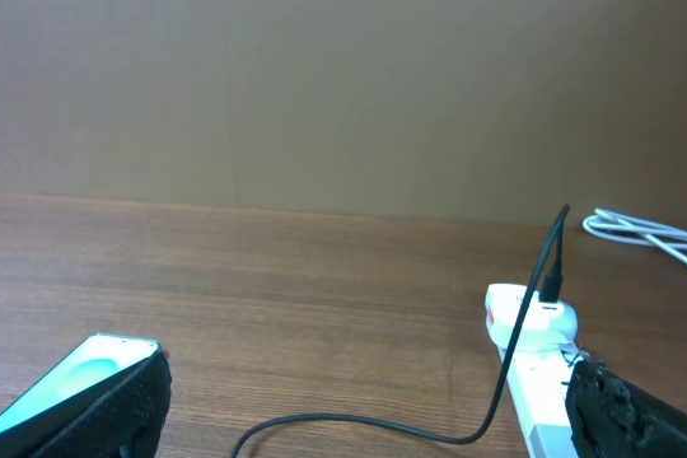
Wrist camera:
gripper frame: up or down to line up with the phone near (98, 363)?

down

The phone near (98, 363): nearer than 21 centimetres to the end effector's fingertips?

no

